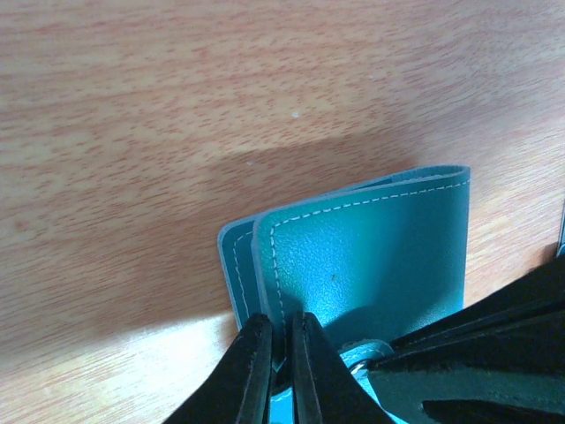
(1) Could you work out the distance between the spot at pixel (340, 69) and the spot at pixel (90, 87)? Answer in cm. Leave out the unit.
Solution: 6.3
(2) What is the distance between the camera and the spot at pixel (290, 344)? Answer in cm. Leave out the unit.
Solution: 8.8
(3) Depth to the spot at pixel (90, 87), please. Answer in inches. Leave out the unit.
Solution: 2.9
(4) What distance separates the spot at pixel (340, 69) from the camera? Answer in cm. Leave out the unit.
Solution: 9.5
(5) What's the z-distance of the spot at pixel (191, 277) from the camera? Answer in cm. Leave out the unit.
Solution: 9.5
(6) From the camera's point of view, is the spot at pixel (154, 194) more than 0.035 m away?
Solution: Yes
